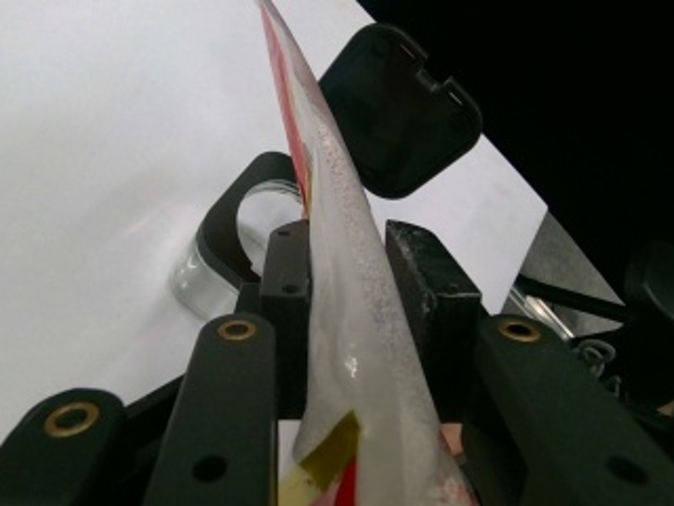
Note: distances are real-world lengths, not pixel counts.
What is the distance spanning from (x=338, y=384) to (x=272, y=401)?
2.2 centimetres

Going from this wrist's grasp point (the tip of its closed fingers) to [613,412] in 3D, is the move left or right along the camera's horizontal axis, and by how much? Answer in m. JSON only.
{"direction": "right", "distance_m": 0.034}

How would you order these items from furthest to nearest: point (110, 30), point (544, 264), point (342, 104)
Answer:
1. point (544, 264)
2. point (110, 30)
3. point (342, 104)

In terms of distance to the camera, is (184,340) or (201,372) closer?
(201,372)

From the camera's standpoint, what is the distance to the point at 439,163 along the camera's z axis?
0.219 meters

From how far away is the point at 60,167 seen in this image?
0.841ft

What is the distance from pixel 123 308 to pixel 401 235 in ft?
0.649

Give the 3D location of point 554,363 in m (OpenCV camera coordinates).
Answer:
(0.032, 0.016, 0.070)

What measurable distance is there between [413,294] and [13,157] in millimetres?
259

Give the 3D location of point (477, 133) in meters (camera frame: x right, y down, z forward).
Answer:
(0.061, -0.052, 0.205)

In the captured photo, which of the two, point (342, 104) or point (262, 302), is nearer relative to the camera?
point (262, 302)

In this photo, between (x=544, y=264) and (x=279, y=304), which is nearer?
(x=279, y=304)

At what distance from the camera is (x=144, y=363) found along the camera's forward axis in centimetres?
24.6

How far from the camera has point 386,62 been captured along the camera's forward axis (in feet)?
0.658

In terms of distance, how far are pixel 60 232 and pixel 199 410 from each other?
234mm

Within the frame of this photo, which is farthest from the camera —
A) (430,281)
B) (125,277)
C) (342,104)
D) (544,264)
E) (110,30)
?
(544,264)

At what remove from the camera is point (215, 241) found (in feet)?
0.671

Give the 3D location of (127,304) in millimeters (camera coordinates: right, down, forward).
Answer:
(-119, 29, 252)

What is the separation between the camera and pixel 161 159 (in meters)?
0.291

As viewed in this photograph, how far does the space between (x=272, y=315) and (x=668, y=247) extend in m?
0.424

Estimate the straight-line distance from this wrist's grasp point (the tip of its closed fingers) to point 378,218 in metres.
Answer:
0.256

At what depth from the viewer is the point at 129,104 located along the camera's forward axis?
29.2 centimetres

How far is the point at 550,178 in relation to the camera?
1.214m

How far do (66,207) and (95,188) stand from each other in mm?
21

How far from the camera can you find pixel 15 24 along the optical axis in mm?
270

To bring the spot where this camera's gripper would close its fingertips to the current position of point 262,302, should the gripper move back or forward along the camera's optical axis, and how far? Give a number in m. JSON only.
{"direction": "back", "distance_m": 0.030}

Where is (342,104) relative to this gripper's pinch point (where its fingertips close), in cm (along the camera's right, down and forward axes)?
(0.1, -7.9, 10.6)
